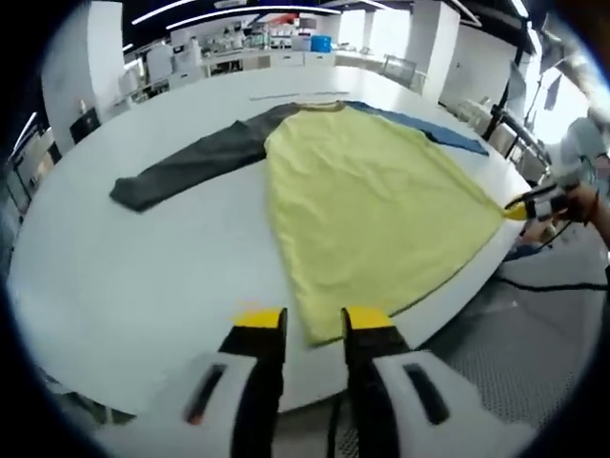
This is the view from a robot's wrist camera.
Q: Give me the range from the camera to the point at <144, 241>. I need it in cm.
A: 17.6 cm.
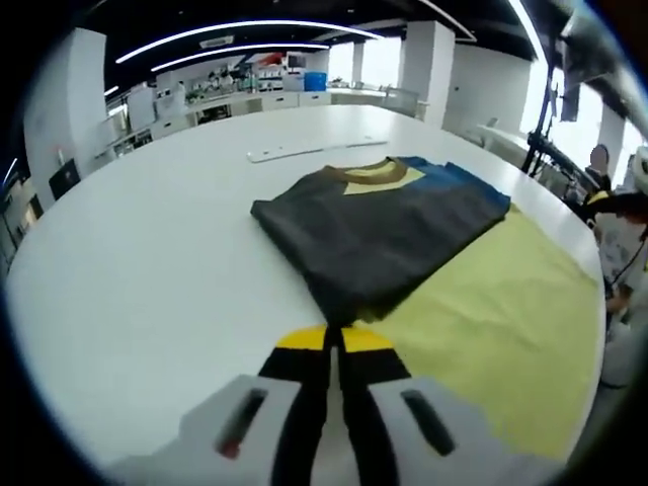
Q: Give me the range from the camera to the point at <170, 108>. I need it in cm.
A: 130.2 cm.
